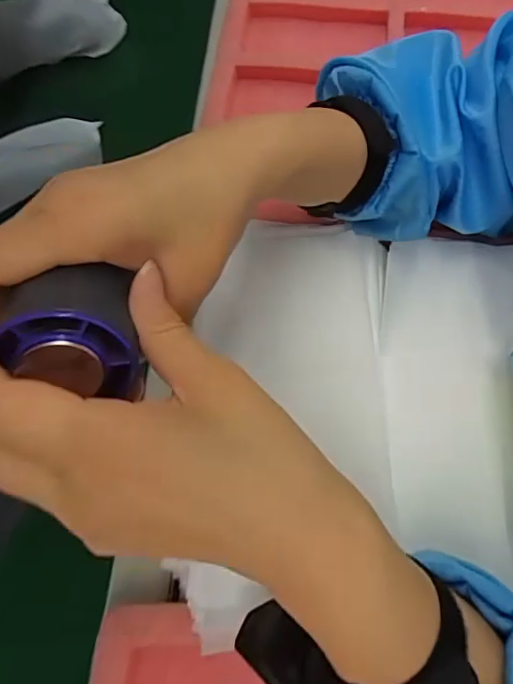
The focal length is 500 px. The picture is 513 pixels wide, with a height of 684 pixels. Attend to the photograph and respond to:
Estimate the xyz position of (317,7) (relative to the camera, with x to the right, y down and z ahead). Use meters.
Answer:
(0.059, -0.330, 0.441)

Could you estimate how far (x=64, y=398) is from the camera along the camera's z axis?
173 mm

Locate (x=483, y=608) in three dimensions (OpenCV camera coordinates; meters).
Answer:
(0.110, 0.125, 0.256)

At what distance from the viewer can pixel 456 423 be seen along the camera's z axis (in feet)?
1.085

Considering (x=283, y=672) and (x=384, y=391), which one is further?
(x=384, y=391)

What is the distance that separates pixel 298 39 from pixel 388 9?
94mm

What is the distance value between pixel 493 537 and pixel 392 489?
62 millimetres

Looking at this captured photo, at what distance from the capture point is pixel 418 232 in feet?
1.051

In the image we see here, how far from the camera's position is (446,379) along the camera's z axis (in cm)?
33.7

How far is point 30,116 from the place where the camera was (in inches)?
23.38

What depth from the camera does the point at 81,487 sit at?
17.2 cm

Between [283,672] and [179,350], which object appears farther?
[283,672]

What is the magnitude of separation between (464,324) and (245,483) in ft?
0.767

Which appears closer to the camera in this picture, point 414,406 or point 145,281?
point 145,281

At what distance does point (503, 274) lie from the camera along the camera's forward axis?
0.352 metres

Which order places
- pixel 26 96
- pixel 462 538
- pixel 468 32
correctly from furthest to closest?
pixel 26 96 > pixel 468 32 > pixel 462 538

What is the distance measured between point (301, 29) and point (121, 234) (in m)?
0.390

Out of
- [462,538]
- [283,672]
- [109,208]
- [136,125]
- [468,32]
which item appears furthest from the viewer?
[136,125]

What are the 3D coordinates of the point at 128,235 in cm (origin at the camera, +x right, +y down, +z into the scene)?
(-5.0, -4.3, 20.1)

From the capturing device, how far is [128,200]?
199 mm

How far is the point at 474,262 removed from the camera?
1.178 ft

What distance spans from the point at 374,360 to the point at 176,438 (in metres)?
0.206

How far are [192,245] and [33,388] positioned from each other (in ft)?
0.264
